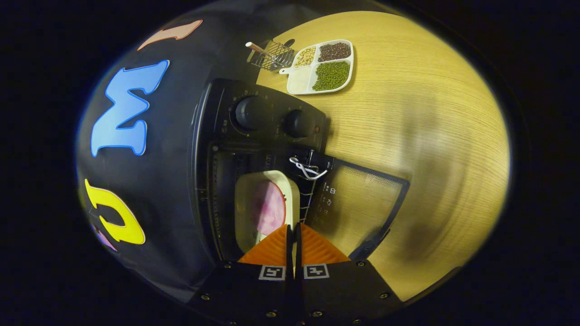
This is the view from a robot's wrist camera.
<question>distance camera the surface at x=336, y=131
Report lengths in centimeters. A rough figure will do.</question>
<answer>22</answer>
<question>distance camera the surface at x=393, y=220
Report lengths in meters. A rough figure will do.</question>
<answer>0.12</answer>
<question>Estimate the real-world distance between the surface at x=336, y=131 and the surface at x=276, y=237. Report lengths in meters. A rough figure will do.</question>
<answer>0.19</answer>
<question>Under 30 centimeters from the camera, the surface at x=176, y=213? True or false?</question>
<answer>false</answer>
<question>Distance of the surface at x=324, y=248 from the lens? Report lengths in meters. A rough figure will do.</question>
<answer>0.09</answer>
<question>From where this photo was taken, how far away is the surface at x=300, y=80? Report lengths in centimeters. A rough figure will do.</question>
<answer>25</answer>
